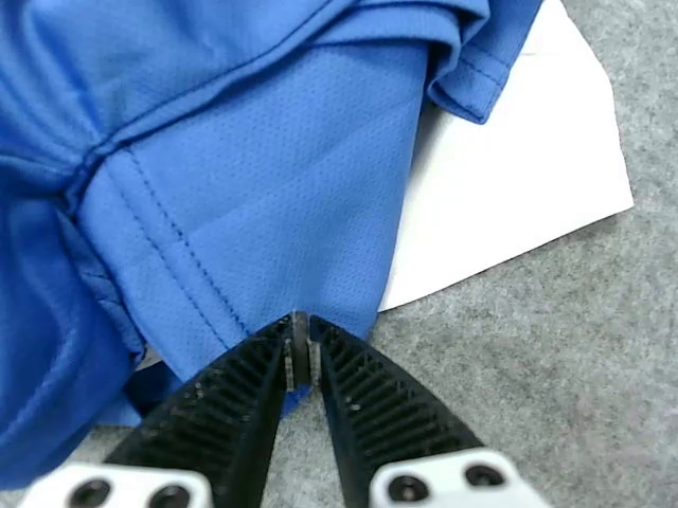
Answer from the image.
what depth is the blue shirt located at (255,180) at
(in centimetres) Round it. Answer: Approximately 11 cm.
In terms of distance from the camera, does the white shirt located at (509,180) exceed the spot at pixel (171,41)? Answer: yes
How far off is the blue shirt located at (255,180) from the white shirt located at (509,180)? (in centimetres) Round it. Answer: I'd say 8 cm.
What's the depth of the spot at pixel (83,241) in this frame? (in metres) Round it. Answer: 0.11 m, roughly.
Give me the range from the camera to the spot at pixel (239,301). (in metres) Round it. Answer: Depth: 0.11 m.
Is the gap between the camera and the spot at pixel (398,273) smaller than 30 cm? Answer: yes
